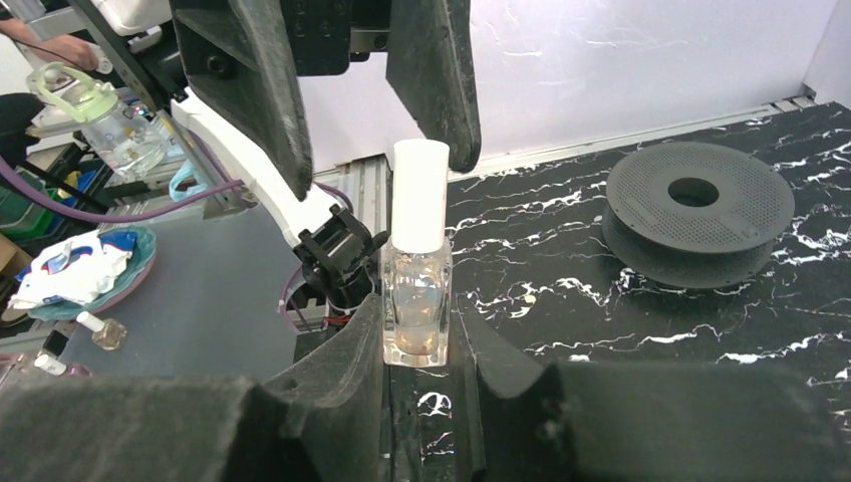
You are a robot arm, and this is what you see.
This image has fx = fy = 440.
Question: Please estimate the real-world length of the bottle near (413, 290), taking its longest visible dimension. (Unit: millimeters)
Answer: 67

Question: How wide is the bottle near (413, 290), for grasping purposes? (Unit: millimeters)
Answer: 20

Question: In this picture, how far from the camera is the bottle near (413, 290)? (Unit: millimeters)
Answer: 126

